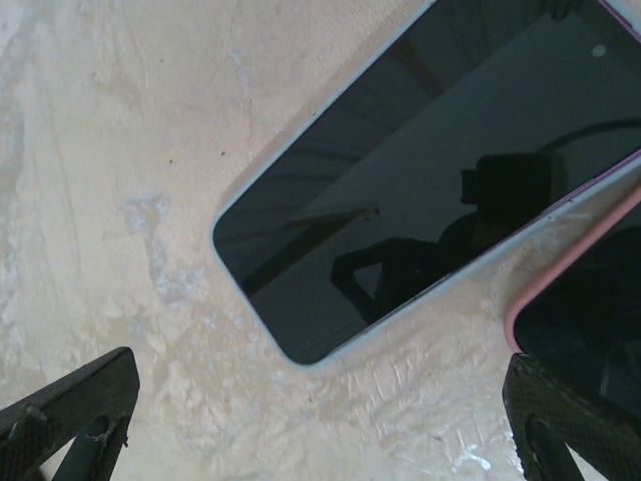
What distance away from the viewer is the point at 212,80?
6.56 inches

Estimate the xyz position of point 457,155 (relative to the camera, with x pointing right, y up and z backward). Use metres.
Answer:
(0.043, 0.026, -0.122)

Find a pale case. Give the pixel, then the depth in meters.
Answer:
(421, 170), 0.127 meters

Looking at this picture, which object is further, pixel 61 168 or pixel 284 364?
pixel 61 168

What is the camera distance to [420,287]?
0.13 meters

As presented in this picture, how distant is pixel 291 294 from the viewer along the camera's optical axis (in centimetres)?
15.2

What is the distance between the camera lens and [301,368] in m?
0.17

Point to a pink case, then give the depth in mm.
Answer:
(581, 302), 115 mm

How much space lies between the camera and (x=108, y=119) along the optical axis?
192mm

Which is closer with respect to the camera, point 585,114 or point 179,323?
point 585,114

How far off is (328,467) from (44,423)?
128 millimetres

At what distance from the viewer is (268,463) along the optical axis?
17.6 cm

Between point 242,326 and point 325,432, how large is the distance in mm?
56

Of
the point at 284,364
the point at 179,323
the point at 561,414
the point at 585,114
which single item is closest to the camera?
the point at 561,414

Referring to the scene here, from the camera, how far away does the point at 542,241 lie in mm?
124

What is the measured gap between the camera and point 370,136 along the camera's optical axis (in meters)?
0.13

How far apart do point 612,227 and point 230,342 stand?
0.15 m

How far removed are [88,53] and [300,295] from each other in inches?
6.33

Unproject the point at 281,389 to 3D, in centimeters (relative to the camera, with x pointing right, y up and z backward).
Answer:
(-1.6, -6.5, -16.9)
